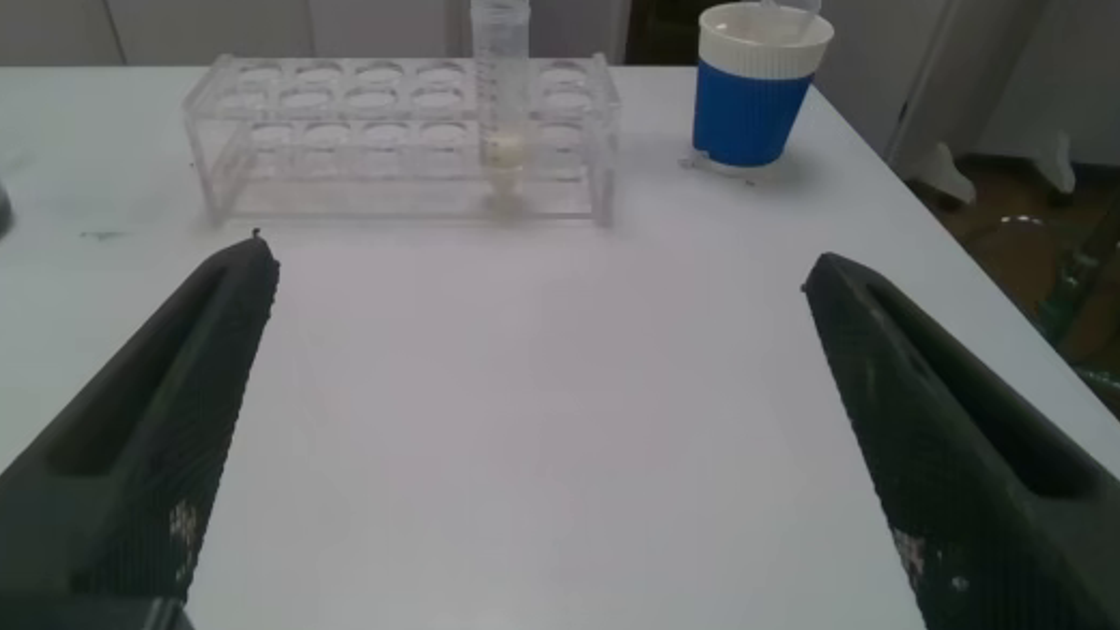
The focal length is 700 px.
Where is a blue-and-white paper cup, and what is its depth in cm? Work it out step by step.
Location: (762, 44)
Edges: (758, 167), (767, 6)
Apparent size = √((767 - 758)² + (167 - 6)²) = 161 px
Real size ≈ 10.0 cm
Distance from the camera = focal length × real size / apparent size = 700 × 10.0 / 161 = 43.5 cm
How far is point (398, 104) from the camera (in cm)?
40.0
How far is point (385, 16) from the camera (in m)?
1.174
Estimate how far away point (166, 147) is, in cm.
49.0
